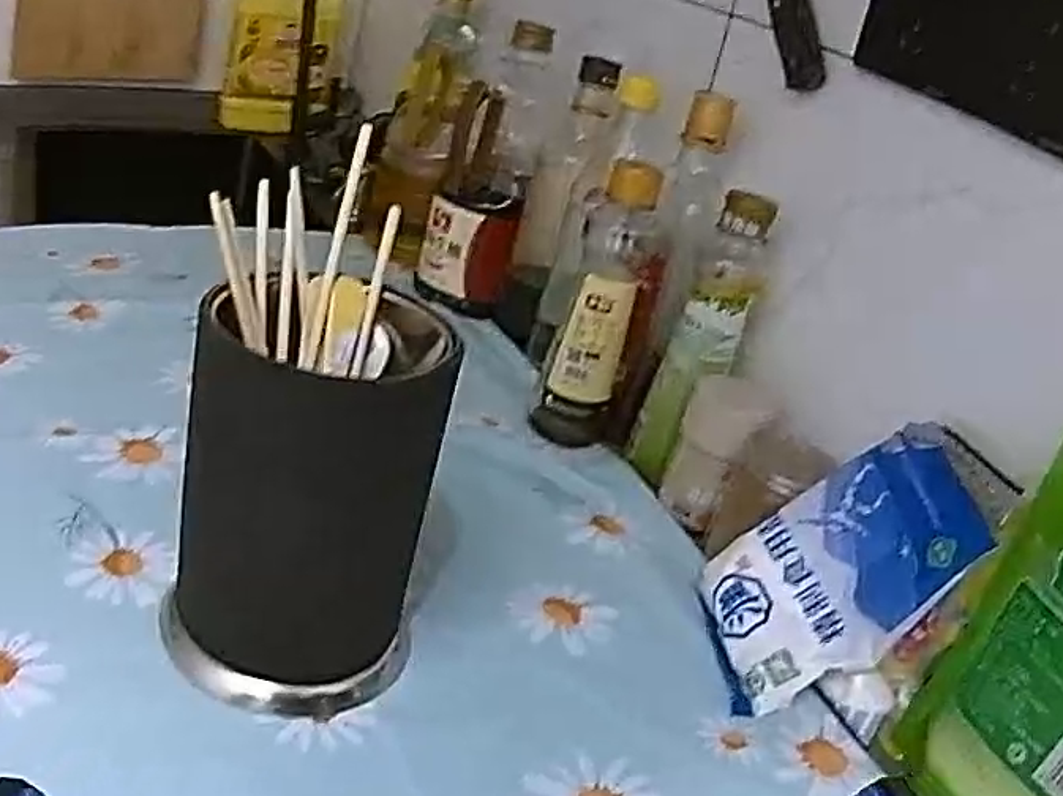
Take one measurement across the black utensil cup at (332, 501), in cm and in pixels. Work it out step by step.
Real size ≈ 10.0 cm
Endpoints: (184, 484), (424, 513)
Size in pixels = √((424 − 184)² + (513 − 484)²) = 242 px
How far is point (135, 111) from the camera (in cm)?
117.9
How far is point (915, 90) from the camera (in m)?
0.487
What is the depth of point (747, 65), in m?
0.611
